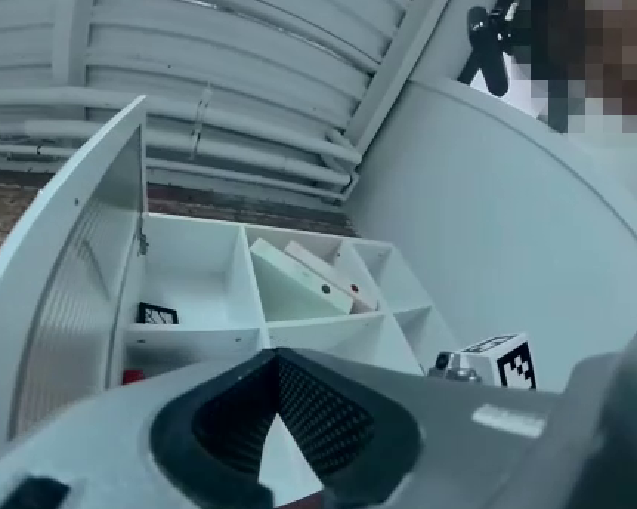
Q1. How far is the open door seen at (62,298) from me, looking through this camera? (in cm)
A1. About 11.0 cm

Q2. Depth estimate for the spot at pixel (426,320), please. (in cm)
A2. About 86.2 cm

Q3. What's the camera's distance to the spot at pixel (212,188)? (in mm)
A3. About 1152 mm

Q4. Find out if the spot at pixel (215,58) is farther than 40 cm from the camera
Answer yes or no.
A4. Yes

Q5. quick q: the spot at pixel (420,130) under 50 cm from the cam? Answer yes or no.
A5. No

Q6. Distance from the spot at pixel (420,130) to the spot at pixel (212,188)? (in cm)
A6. About 131.1 cm

